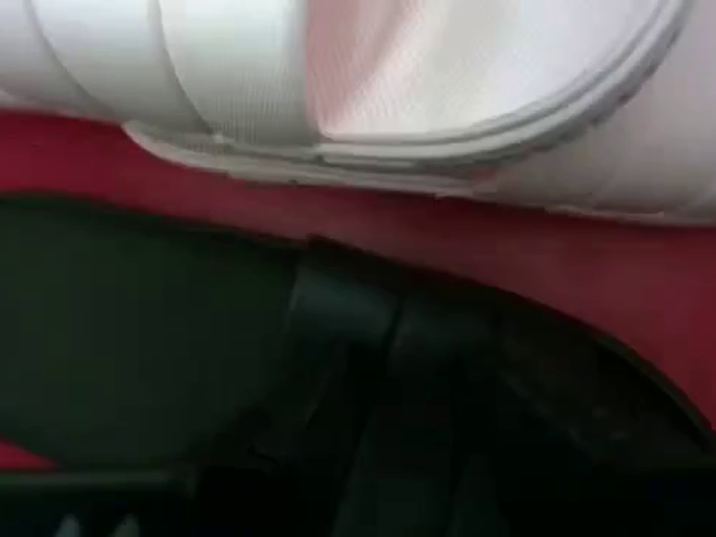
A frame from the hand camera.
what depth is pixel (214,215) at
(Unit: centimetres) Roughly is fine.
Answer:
17 centimetres or so.
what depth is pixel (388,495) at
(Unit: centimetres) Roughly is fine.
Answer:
13 centimetres or so.
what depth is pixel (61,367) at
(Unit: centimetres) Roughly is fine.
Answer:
17 centimetres or so.
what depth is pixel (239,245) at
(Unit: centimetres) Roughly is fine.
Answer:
16 centimetres or so.
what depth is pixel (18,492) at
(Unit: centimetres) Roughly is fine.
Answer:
4 centimetres or so.
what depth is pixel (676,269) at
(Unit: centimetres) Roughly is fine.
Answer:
14 centimetres or so.
